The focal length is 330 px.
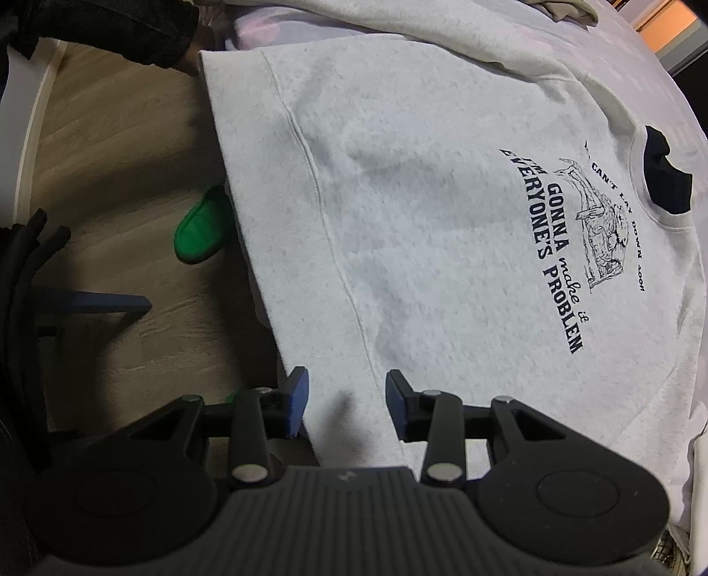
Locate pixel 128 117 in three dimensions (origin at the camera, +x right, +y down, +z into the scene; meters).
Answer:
(-0.677, -0.547, 0.720)

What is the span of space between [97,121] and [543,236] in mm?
1195

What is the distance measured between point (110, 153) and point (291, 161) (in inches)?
33.77

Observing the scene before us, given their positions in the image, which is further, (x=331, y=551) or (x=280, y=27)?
(x=280, y=27)

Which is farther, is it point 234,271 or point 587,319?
point 234,271

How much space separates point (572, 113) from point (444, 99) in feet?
0.792

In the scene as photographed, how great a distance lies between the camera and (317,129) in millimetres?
243

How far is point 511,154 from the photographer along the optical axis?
279mm

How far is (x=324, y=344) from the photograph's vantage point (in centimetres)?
22.4

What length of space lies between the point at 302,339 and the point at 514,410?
161 mm

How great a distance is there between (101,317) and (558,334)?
90.5cm

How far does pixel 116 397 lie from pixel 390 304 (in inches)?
29.76

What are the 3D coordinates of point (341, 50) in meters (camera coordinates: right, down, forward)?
(-0.008, -0.252, 0.268)

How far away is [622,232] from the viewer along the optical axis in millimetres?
312

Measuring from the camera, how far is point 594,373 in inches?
10.57

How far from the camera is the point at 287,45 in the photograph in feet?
0.825

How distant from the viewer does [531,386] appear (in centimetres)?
25.0

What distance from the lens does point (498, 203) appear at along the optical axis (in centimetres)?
26.6

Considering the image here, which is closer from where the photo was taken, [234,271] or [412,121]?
[412,121]

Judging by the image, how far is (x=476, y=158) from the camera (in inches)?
10.57

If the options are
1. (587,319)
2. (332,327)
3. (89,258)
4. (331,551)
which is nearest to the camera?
(331,551)

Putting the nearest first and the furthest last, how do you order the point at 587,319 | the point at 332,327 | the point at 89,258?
the point at 332,327
the point at 587,319
the point at 89,258

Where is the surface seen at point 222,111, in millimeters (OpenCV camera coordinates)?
(-105, -153, 226)
